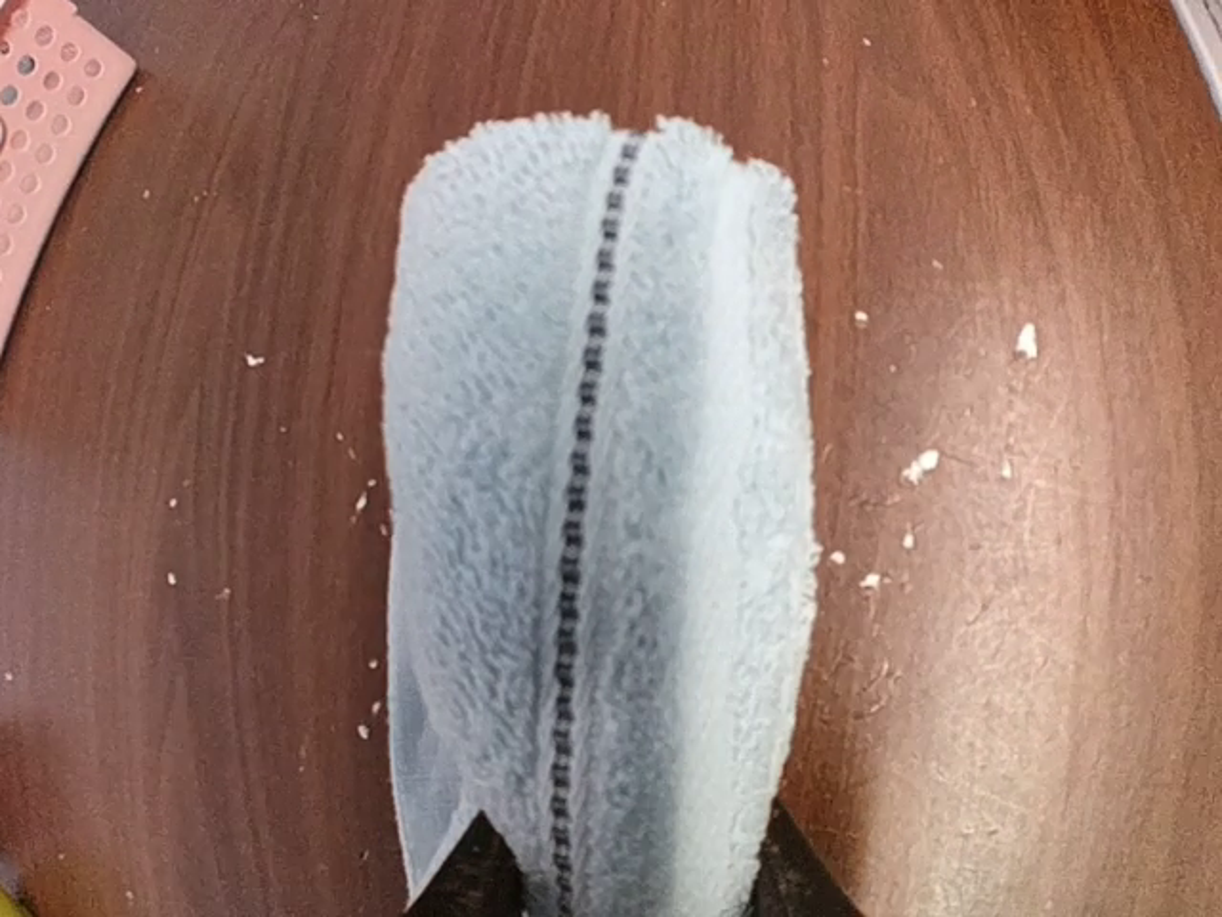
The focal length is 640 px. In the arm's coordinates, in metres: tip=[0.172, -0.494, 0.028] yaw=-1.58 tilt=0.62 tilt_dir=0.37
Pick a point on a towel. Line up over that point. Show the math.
Towel: pixel (600, 449)
Where the gripper would land: (634, 811)
Gap right in the image ≈ 0.005 m (as if seen from straight overhead; perspective puts the point's pixel left of the landing spot)
Gap up in the image ≈ 0.051 m
Image right, in the arm's axes = (cos(yaw), sin(yaw)) = (cos(-1.58), sin(-1.58)) = (-0.009, -1.000)
Image up, in the arm's axes = (-sin(yaw), cos(yaw)) = (1.000, -0.009)
Move = gap right × image right + gap up × image up = 0.005 × (-0.009, -1.000) + 0.051 × (1.000, -0.009) = (0.051, -0.005) m
New position = tip + move = (0.172, -0.494) + (0.051, -0.005) = (0.223, -0.499) m
Length of the move = √(0.051² + (-0.005)²) = 0.051 m
Lined up before the move (within 0.02 m)? 0.051 ≥ 0.02, so no
